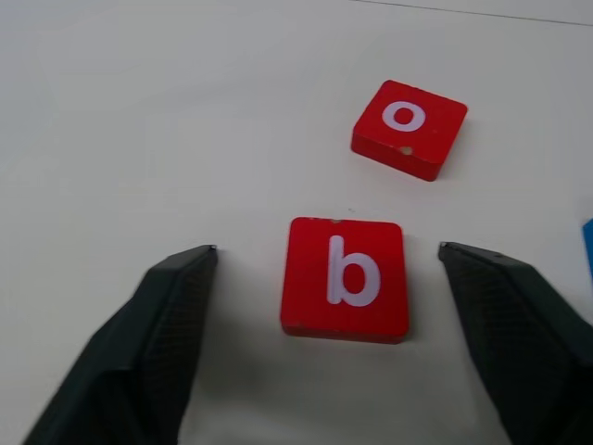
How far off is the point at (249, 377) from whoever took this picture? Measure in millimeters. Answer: It's roughly 95 millimeters from the lens.
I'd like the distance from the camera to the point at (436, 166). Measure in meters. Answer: 0.115 meters, roughly.
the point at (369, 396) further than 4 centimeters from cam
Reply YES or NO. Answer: YES
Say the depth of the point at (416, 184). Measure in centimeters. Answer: Its depth is about 12.3 centimeters.
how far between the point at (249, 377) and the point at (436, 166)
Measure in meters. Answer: The distance is about 0.084 meters.
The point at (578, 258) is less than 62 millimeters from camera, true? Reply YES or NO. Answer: NO
